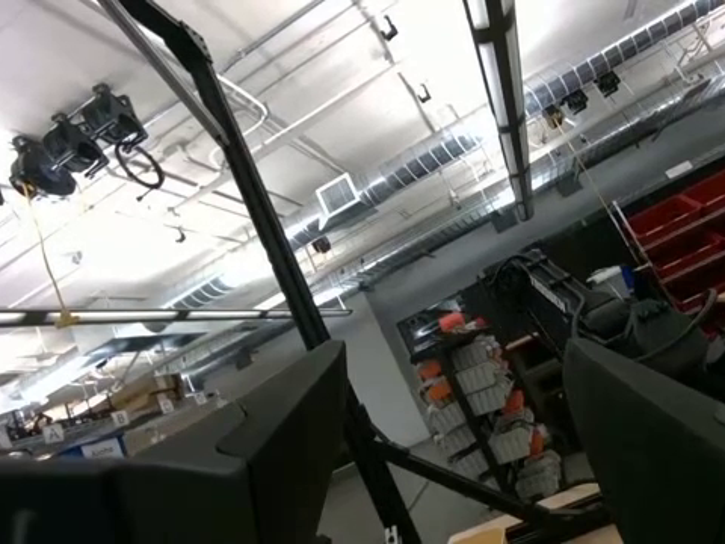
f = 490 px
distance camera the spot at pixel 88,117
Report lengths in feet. approximately 8.1 feet
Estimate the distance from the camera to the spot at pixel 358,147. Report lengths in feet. approximately 12.6 feet
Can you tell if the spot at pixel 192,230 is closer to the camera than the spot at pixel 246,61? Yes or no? no
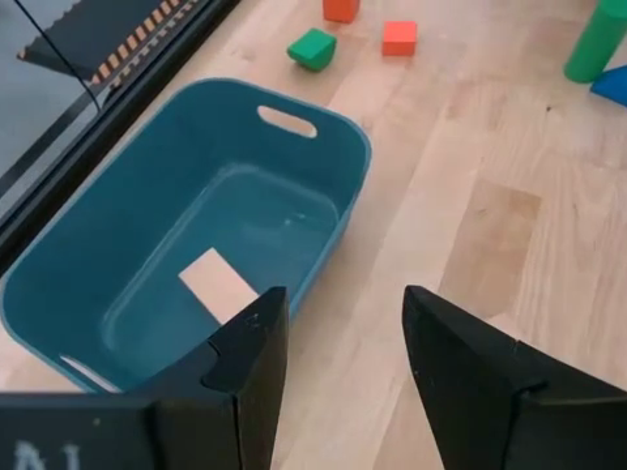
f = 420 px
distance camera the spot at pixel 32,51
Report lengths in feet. approximately 6.6 feet
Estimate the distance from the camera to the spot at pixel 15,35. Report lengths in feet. approximately 6.8 feet
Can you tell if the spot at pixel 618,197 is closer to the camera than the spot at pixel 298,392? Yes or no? no
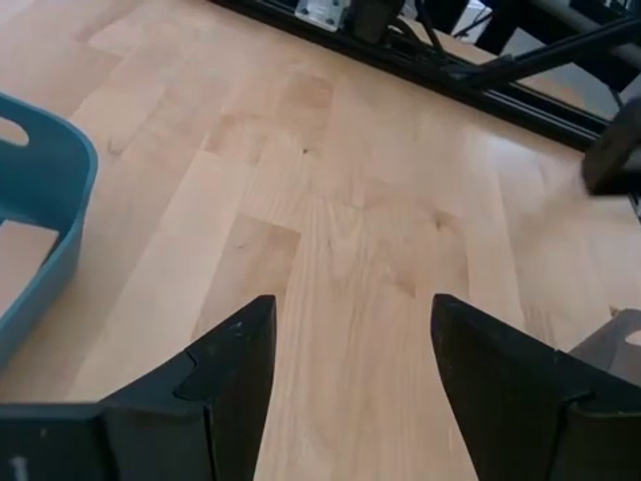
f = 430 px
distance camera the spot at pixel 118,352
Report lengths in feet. approximately 0.7 feet
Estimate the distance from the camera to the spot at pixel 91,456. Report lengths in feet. approximately 0.1 feet
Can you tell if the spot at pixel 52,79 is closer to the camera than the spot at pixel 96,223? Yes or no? no
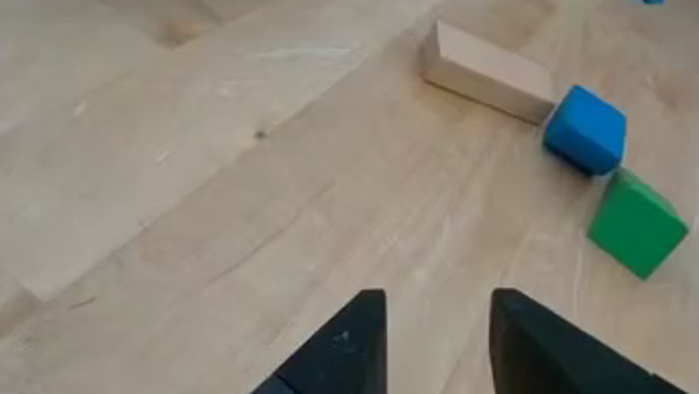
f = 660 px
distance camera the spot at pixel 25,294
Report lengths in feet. approximately 0.5 feet
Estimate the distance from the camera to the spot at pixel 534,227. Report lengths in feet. approximately 0.8 feet
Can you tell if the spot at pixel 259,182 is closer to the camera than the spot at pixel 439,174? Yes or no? yes
